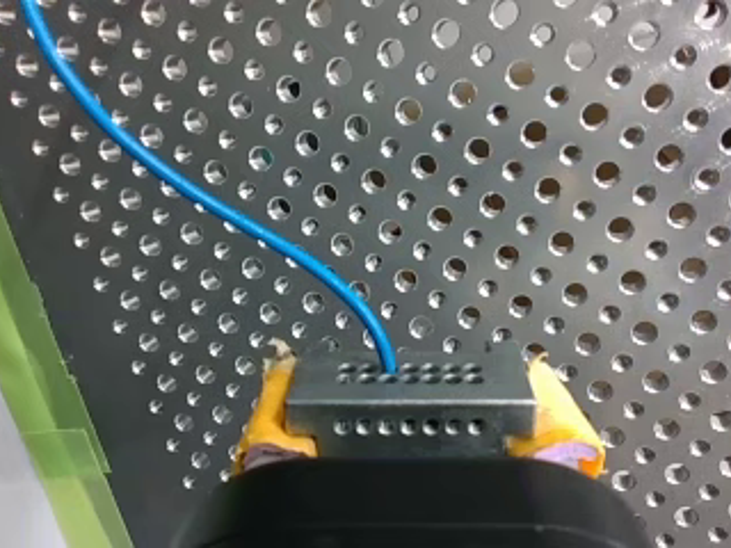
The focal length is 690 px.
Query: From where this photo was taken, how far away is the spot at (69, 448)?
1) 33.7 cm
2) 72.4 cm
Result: 1)
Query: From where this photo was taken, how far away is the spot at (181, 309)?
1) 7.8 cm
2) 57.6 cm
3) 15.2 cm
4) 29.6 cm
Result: 4)
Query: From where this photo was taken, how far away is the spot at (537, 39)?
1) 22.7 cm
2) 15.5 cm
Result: 1)
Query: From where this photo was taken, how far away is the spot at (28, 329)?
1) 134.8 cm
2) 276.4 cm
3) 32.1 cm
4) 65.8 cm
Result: 3)
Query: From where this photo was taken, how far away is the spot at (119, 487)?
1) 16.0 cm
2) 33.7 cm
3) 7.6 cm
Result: 2)
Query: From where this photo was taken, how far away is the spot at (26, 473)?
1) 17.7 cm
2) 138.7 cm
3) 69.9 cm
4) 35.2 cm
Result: 4)
